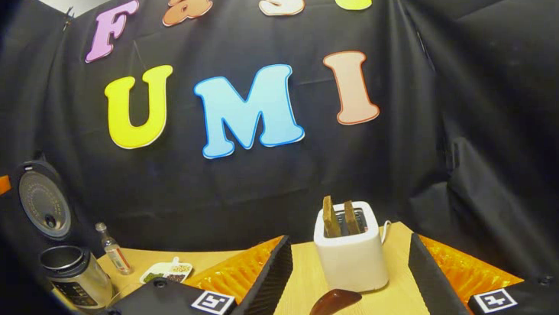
- If you stretched a string from point (489,236) straight to point (176,131), how long would it be, in m?
- Around 1.099 metres
- What distance is point (453,157) from the camera at, in m?
- Around 0.692 metres
- Depth reading at point (556,128), in m?
- Around 0.287 metres
- Find the depth of point (396,266). (Unit: m)
- Around 0.466 metres
- What's the z-distance of point (489,236) from the camera, in m?
- Around 0.516 metres
- Depth to point (268,172), please. (Unit: m)
- Around 0.800 metres
